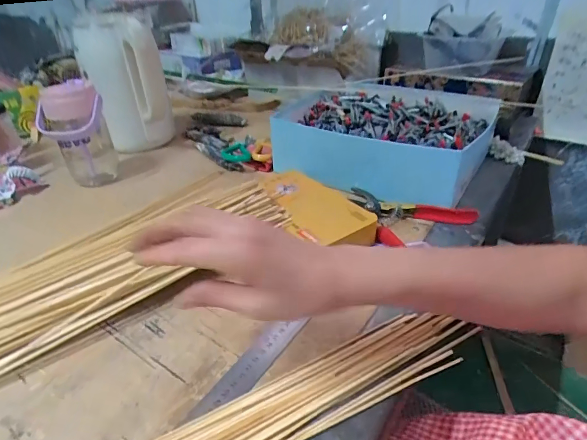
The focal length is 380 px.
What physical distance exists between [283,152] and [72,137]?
33.2cm

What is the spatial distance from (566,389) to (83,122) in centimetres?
126.7

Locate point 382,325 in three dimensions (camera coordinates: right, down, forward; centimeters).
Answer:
(8.6, 10.2, 36.5)

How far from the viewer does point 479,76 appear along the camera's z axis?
825 mm

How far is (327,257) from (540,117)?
2.869 ft

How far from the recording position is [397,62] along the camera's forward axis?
1.082 meters

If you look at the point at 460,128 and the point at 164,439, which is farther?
the point at 460,128

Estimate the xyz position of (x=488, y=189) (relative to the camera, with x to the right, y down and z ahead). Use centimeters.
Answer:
(32.0, -5.0, 61.9)

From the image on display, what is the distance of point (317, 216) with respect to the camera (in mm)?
465

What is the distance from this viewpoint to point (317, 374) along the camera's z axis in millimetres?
326

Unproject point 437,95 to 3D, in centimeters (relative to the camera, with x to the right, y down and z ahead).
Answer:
(28.6, -24.6, 74.9)

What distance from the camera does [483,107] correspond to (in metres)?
0.693

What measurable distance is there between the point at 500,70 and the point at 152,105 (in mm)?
734

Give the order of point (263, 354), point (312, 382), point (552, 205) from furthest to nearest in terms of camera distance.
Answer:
point (552, 205)
point (263, 354)
point (312, 382)

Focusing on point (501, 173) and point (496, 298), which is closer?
point (496, 298)

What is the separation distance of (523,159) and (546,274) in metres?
0.458

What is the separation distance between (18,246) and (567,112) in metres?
1.077

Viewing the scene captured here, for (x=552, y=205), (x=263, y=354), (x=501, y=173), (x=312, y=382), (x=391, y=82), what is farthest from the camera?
(x=552, y=205)

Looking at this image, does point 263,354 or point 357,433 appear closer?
point 357,433

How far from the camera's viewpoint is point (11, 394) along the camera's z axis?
1.071ft

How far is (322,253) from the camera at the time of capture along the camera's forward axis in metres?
0.263

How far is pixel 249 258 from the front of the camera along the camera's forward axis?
0.238 m

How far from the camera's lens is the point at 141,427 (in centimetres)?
30.1
